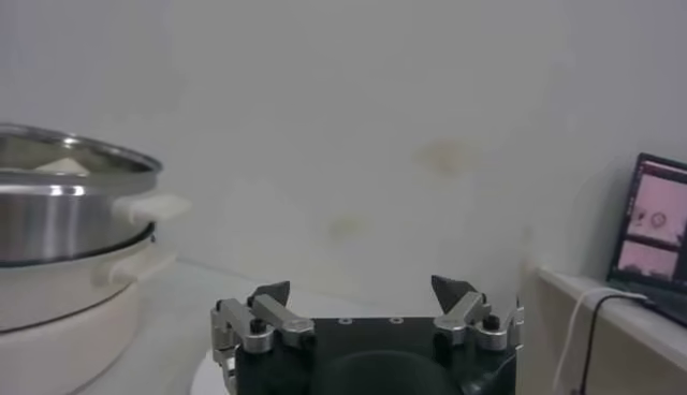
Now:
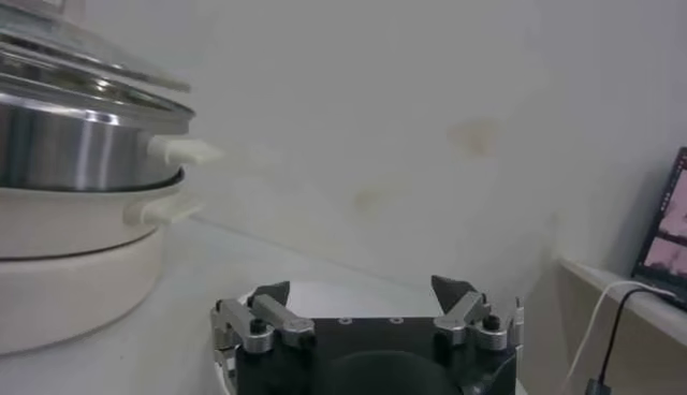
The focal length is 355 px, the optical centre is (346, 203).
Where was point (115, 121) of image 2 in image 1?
[80, 192]
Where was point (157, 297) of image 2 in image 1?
[137, 349]
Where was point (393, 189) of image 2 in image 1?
[369, 215]
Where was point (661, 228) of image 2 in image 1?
[630, 231]
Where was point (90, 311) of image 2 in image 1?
[66, 374]
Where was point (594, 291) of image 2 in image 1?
[570, 300]
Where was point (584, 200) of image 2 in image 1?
[554, 210]
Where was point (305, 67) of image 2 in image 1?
[274, 106]
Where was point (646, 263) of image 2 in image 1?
[620, 266]
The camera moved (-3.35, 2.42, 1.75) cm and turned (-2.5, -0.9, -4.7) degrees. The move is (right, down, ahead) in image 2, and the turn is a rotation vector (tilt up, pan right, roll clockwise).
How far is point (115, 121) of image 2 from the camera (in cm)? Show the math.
Match in image 1: (80, 192)
Lens distortion: small
With the camera's turn undone = (80, 192) rotated by (2.5, 0.9, 4.7) degrees = (90, 155)
Parallax in y = 155 - 121 = 34 px
Pixels from centre = 155 - 203 = -48 px
Depth = (focal length × move down - pixels from centre × move ahead) / parallax = (355 × 2.42 - (-48) × 1.75) / 34 = (859.1 - (-84)) / 34 = 943.1 / 34 = 27.7 cm
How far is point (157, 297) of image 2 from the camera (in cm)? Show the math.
Match in image 1: (137, 349)
Lens distortion: small
With the camera's turn undone = (137, 349) rotated by (2.5, 0.9, 4.7) degrees = (137, 313)
Parallax in x = 137 - 157 = -20 px
Pixels from centre = 137 - 346 = -209 px
Depth = (focal length × move right - pixels from centre × move ahead) / parallax = (355 × (-3.35) - (-209) × 1.75) / (-20) = (-1189.25 - (-365.75)) / (-20) = -823.5 / (-20) = 41.2 cm
